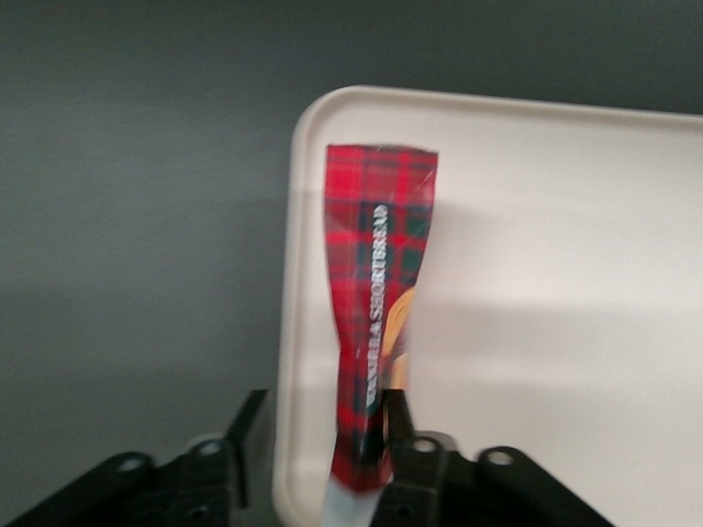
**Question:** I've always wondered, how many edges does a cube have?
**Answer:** Twelve edges

**Question:** Please compare the point at <594, 25> and the red cookie box at <379, 276> and say which is nearer to the camera. Format: JSON
**Answer:** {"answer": "red cookie box at <379, 276>"}

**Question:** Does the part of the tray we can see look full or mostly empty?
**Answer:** Mostly empty

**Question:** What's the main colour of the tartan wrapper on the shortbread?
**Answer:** The shortbread wrapper is mainly red.

**Question:** Estimate, in the real 3D scene, the distance from the red cookie box at <379, 276> to the point at <132, 284>. Answer in centimetres. Format: JSON
**Answer:** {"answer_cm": 17.0}

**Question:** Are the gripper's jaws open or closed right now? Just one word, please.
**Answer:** Open

